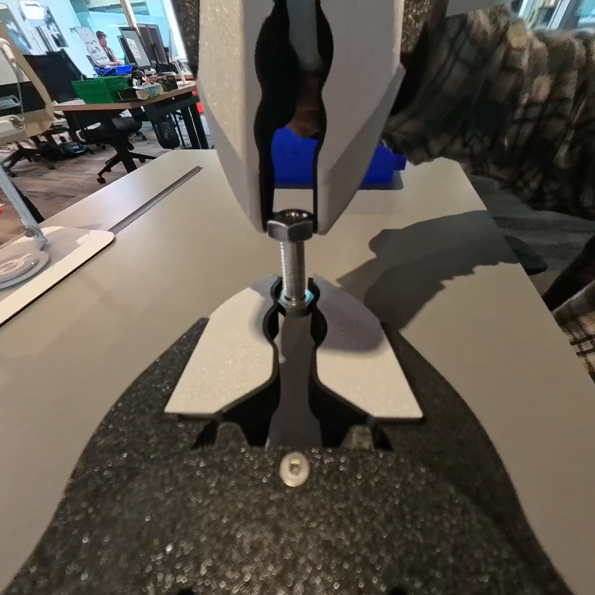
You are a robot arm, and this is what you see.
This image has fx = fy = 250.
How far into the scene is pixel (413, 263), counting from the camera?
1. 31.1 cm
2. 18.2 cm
1.

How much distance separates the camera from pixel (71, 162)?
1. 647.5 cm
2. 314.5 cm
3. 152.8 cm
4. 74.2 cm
2.

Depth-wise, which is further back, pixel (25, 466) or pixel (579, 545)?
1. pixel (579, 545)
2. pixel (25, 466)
2.

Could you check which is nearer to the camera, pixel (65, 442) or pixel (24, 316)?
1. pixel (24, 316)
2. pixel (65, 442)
2.

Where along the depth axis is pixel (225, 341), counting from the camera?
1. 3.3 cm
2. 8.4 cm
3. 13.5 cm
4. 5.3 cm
2.

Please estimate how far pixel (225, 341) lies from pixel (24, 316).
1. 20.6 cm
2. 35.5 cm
2.

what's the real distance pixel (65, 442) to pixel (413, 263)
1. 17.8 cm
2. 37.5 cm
2.

